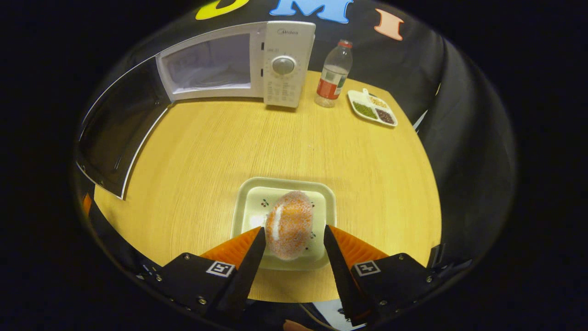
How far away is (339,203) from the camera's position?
9.09 inches

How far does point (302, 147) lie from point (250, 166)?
105mm

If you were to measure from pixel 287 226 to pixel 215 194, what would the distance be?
14.2 cm

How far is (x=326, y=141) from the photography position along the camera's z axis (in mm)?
294

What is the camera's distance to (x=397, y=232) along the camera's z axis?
21.0 centimetres

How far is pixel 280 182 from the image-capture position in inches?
8.95

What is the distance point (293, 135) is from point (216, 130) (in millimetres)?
166

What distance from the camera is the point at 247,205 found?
21.3 centimetres

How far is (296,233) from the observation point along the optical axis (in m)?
0.14

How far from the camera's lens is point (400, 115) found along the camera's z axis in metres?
0.42

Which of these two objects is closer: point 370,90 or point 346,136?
point 346,136

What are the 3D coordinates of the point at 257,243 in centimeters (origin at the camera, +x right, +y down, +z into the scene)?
(-3.4, 7.5, 11.3)

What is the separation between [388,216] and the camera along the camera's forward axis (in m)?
0.23

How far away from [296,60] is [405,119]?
1.512ft

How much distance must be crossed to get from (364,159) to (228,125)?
299 mm

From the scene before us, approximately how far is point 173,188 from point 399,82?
3.122 ft

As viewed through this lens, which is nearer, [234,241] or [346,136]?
[234,241]

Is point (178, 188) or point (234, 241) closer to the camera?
point (234, 241)

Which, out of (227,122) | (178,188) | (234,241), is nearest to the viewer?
(234,241)

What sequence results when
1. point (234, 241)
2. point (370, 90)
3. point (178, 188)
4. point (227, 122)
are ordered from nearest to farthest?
point (234, 241) < point (178, 188) < point (227, 122) < point (370, 90)

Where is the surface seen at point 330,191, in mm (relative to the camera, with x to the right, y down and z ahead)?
(58, 40, 230)

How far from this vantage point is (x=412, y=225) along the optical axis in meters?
0.22

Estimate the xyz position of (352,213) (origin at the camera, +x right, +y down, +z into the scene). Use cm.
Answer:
(9.5, 8.3, 22.5)
